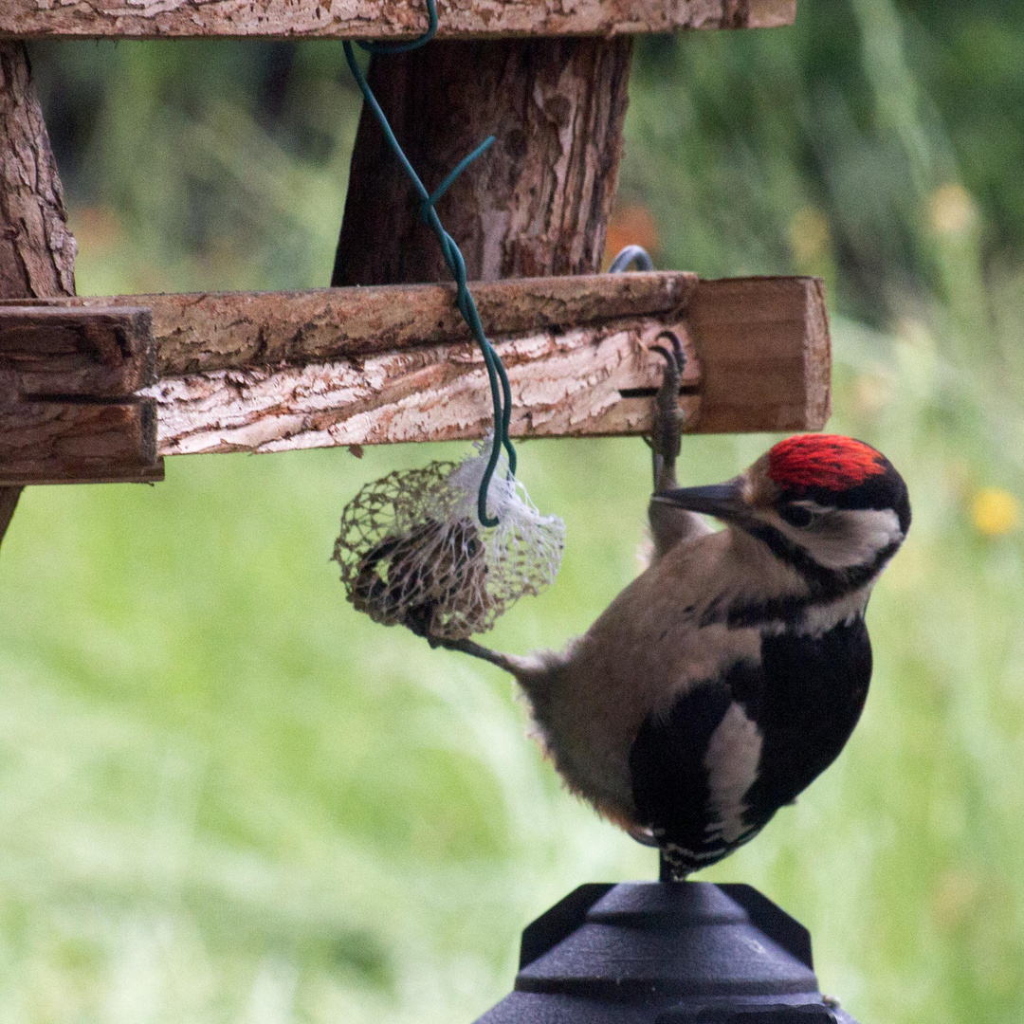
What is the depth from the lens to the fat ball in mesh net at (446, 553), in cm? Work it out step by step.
Opposite edges: (347, 598), (563, 521)
Actual size across the view ≈ 5.4 cm
Size in pixels = √((563 − 347)² + (598 − 521)²) = 229 px
Focal length ≈ 23660 px
Depth = focal length × actual size / size in pixels = 23660 × 5.4 / 229 = 557.9 cm
